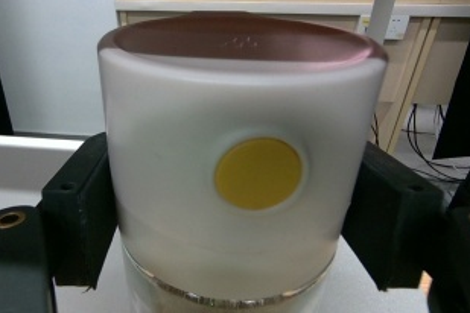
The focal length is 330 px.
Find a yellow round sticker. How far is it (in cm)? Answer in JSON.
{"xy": [257, 173], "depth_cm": 5.9}
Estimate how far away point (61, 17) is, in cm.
139.0
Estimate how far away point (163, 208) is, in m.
0.066
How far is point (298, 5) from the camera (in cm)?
122.4
